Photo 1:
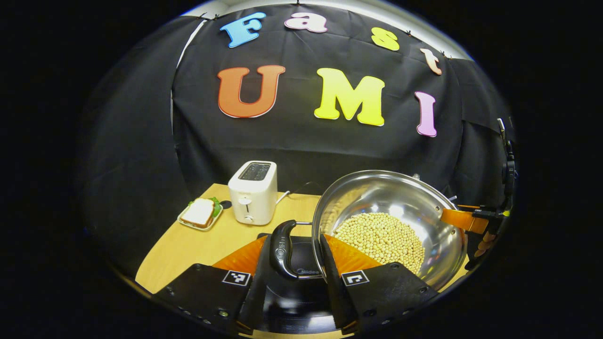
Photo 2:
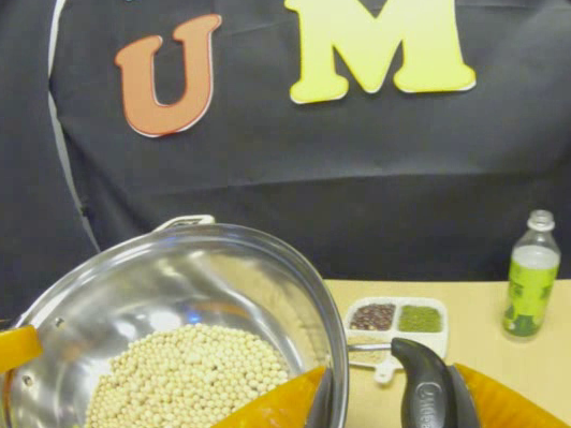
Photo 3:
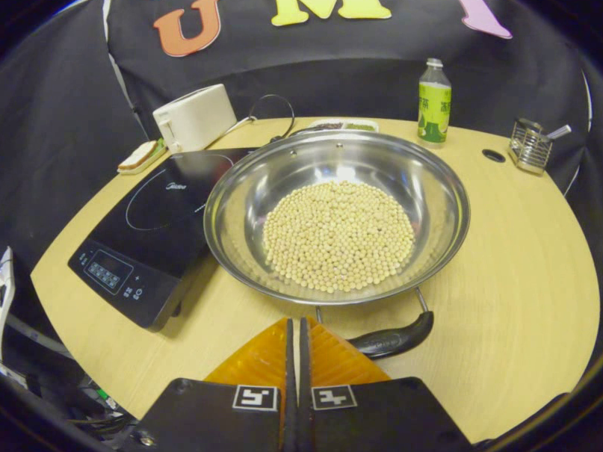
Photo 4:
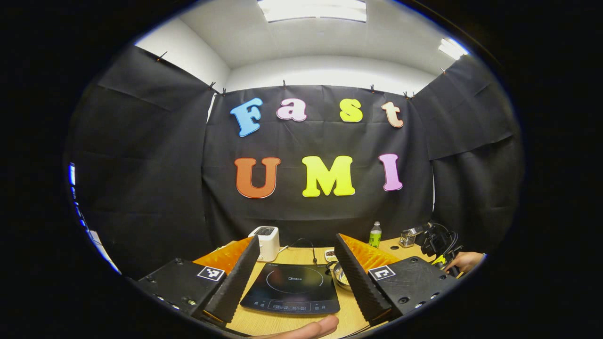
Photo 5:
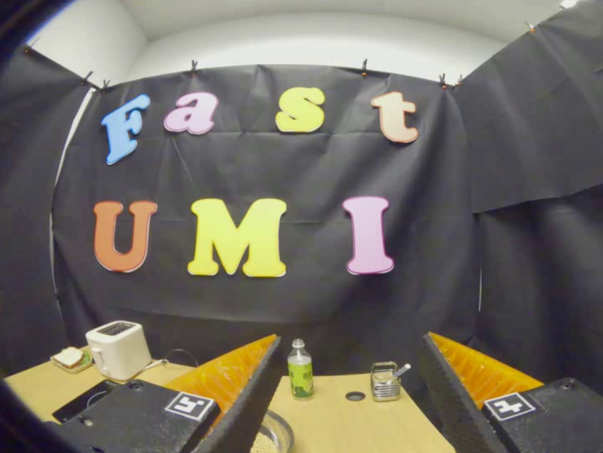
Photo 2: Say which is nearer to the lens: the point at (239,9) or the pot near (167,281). The pot near (167,281)
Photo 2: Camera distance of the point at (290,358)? 20.0 cm
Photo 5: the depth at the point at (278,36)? 114.3 cm
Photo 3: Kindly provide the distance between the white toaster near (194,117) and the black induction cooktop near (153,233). 38.1 cm
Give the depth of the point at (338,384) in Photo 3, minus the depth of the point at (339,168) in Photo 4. -93.2 cm
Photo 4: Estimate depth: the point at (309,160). 101.0 cm
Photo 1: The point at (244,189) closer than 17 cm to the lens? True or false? False
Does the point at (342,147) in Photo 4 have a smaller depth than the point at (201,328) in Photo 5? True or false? False
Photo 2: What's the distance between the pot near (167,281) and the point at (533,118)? 65.7 cm
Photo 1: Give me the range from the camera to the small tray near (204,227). 34.8 cm
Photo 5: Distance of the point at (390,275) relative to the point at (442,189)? 45.9 cm
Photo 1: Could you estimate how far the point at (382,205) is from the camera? 22.6 cm
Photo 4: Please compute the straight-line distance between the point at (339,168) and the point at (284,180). 38.3 cm
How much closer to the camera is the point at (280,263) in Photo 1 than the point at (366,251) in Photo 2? 61.7 cm
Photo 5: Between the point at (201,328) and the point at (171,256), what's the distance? 31.3 cm
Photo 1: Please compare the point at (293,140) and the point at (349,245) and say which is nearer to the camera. The point at (349,245)
